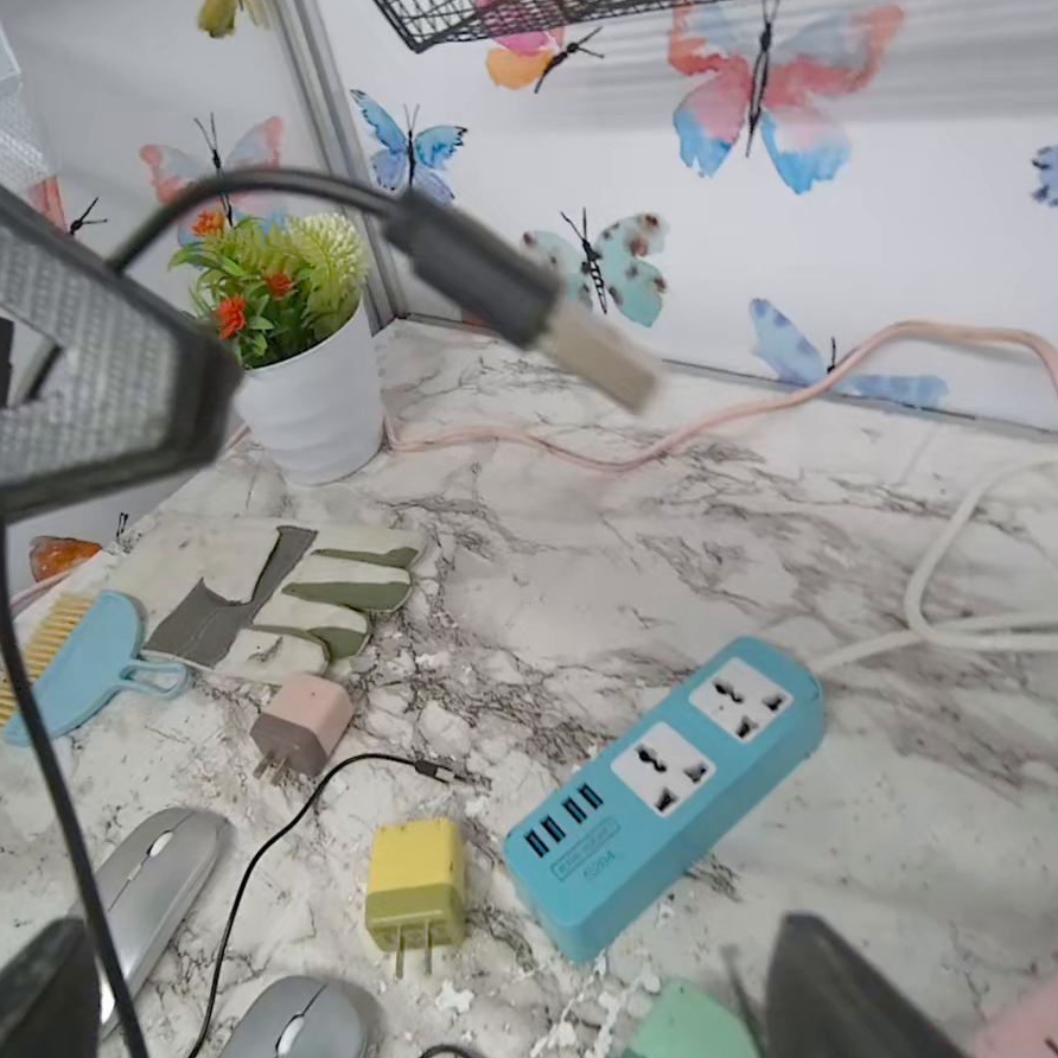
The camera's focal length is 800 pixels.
**Width of the yellow charger greater than 1 inch? True or false?**
True

**How much distance separates the camera from the yellow charger? Round it.**
14 inches

